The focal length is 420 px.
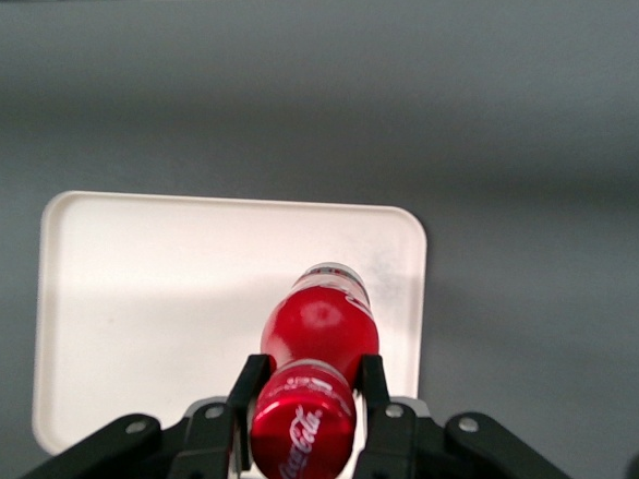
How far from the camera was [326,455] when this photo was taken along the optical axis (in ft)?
0.354

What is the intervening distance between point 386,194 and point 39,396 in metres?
0.406

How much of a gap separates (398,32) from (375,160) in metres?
0.124

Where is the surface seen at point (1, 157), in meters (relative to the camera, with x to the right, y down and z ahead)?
(-0.326, -0.084, 0.438)

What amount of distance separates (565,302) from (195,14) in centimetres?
44.8

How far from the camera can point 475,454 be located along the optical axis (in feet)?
0.299

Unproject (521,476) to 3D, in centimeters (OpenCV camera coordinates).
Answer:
(4.0, 4.7, 8.2)

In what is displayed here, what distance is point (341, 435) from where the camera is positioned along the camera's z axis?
10.7 centimetres

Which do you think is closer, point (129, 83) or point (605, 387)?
point (605, 387)

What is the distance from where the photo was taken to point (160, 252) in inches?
16.54

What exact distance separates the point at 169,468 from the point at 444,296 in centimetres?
34.0

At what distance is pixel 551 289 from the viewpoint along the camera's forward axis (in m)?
0.378

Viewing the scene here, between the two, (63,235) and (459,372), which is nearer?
(459,372)

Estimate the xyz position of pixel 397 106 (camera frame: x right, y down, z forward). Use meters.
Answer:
(0.074, -0.126, 0.392)

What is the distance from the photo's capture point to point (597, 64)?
0.371m

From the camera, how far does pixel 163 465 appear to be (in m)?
0.082

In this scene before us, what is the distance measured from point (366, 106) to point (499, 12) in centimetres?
15.1

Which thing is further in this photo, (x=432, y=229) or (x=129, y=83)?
(x=129, y=83)

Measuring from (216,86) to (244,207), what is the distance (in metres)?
0.122

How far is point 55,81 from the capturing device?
431 mm

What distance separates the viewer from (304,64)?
15.80 inches
